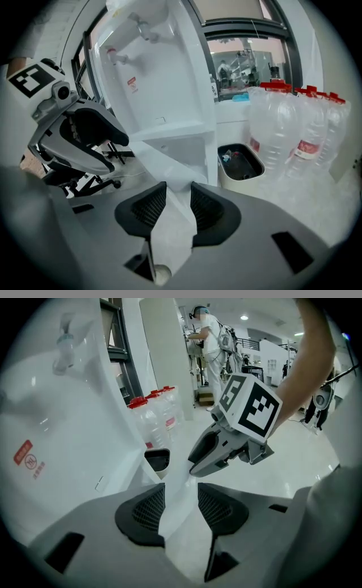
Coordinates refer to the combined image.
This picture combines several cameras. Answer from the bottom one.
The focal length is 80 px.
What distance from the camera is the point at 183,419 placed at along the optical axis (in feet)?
3.620

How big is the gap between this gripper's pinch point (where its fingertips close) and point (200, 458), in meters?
0.103

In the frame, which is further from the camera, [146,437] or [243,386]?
[146,437]

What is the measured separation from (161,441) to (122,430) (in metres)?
0.433

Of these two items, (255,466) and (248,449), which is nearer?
(248,449)

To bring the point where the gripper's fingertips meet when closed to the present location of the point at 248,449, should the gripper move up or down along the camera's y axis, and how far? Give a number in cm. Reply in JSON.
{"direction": "up", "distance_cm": 4.2}

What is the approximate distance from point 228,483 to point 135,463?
21.70 inches

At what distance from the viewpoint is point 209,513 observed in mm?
69

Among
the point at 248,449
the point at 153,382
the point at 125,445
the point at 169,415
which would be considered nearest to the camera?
the point at 248,449

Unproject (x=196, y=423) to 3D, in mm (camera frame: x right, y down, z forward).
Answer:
(212, -248, 1128)

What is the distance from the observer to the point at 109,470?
0.150m

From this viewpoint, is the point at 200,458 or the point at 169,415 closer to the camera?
the point at 200,458

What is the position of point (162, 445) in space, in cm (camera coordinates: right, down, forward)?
(-13.7, 2.4, 63.2)

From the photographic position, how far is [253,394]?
67mm

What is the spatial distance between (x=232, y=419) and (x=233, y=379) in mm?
72

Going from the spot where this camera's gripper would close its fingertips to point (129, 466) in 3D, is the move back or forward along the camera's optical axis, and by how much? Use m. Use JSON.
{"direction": "forward", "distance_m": 0.066}

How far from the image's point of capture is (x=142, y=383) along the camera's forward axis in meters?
0.928

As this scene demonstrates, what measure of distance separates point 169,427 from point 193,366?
5.075ft

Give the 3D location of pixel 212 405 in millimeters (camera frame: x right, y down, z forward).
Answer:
(647, -726, 1592)

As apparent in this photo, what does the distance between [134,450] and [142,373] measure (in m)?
1.145

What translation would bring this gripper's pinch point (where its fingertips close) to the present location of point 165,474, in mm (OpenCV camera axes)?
(-91, 126, 329)

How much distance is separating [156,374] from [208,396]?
128.7 centimetres

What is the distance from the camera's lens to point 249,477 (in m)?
0.467

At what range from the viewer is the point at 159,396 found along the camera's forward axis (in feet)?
2.244

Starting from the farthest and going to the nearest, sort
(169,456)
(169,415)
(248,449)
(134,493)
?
(169,415), (169,456), (248,449), (134,493)

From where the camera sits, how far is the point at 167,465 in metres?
0.498

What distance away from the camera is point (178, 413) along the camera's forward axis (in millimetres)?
997
